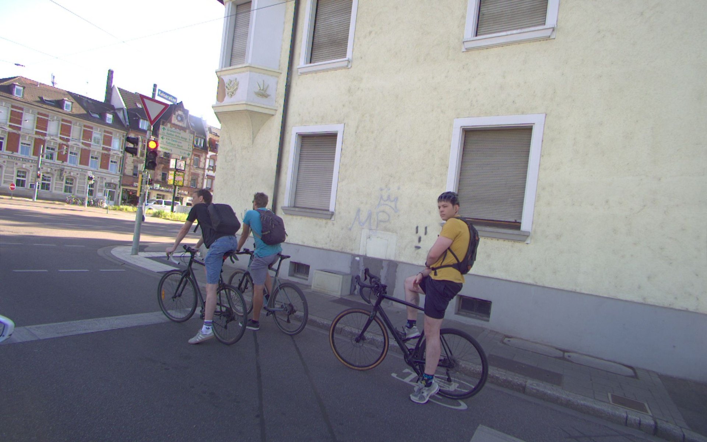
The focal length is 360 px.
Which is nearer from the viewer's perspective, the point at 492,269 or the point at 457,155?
the point at 492,269

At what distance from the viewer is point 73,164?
5207 centimetres

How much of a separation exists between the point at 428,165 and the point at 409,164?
393 mm

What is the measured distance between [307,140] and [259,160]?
150 cm

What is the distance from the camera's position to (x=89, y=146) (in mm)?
50698

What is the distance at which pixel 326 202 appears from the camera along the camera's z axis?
8.47m

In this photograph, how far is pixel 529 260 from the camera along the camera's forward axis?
606cm

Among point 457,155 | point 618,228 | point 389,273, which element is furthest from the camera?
point 389,273

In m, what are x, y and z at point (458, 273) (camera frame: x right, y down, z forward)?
(0.99, 0.39, 3.46)

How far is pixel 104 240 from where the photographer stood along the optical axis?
41.8 ft

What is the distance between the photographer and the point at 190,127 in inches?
2594

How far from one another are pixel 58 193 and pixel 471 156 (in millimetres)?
58725

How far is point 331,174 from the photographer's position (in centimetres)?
843

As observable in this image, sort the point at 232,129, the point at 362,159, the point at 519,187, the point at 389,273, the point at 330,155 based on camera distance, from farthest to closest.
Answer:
the point at 232,129 > the point at 330,155 > the point at 362,159 > the point at 389,273 > the point at 519,187

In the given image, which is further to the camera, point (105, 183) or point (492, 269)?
point (105, 183)

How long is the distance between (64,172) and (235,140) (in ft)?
173

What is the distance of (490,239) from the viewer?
624 centimetres

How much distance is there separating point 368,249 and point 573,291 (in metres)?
3.75

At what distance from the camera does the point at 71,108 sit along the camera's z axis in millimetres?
48661

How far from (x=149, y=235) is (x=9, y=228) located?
206 inches

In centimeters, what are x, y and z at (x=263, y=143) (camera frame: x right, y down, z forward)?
(-236, -217, 940)

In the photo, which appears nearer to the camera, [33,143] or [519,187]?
[519,187]

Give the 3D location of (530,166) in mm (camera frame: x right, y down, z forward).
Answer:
(2949, -1049, 6120)
